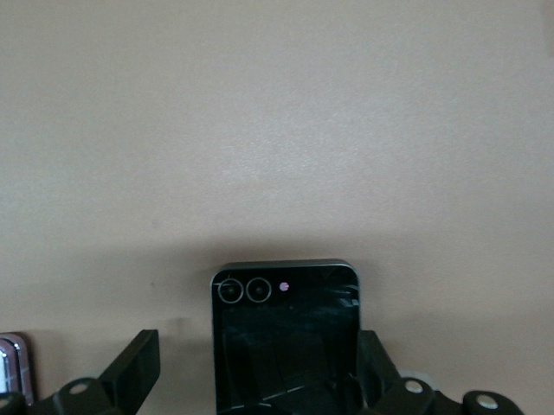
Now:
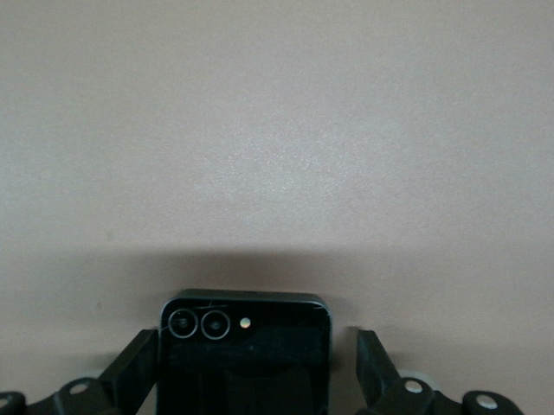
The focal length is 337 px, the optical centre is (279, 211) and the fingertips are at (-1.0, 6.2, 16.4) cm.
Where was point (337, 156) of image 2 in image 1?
[347, 131]
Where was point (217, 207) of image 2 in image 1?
[246, 189]
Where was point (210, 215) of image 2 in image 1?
[240, 196]
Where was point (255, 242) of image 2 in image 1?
[282, 217]
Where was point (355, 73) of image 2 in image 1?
[356, 55]
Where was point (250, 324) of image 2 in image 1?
[288, 287]
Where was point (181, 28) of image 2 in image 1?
[195, 31]
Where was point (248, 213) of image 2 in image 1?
[273, 191]
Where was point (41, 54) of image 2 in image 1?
[76, 69]
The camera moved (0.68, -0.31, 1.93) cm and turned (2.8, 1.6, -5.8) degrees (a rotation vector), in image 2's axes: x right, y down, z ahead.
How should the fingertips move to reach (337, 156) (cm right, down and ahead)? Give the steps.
Match in image 1: (347, 131)
Lens distortion: small
Corrected for the turn = (347, 131) rotated by (-2.8, -1.6, 5.8) degrees = (343, 155)
Parallax in x = 343 - 337 = 6 px, too small to triangulate
Depth by eye ≈ 15.3 cm
Right of the camera = (x - centre x) × depth / focal length = (337 - 279) × 15.3 / 337 = 2.6 cm
Down from the camera = (y - centre y) × depth / focal length = (156 - 211) × 15.3 / 337 = -2.5 cm
From the fingertips = (right, down, depth) - fingertips = (2.6, -2.5, 15.3) - (-1.0, 6.2, 16.4) = (3.6, -8.7, -1.1) cm
Between the fingers? no
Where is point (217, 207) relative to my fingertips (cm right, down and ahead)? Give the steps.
Match in image 1: (246, 189)
Lens distortion: small
Corrected for the turn = (246, 189) rotated by (-2.8, -1.6, 5.8) degrees = (238, 202)
Parallax in x = 238 - 217 = 21 px
Pixels from centre = 238 - 279 = -41 px
Depth = (focal length × move right - pixels from centre × move ahead) / parallax = (337 × 0.68 - (-41) × 1.93) / 21 = (229.16 - (-79.13)) / 21 = 308.29 / 21 = 14.7 cm
Right of the camera = (x - centre x) × depth / focal length = (217 - 279) × 14.7 / 337 = -2.7 cm
Down from the camera = (y - centre y) × depth / focal length = (207 - 211) × 14.7 / 337 = -0.2 cm
From the fingertips = (right, down, depth) - fingertips = (-2.7, -0.2, 14.7) - (-1.0, 6.2, 16.4) = (-1.7, -6.4, -1.7) cm
Between the fingers? no
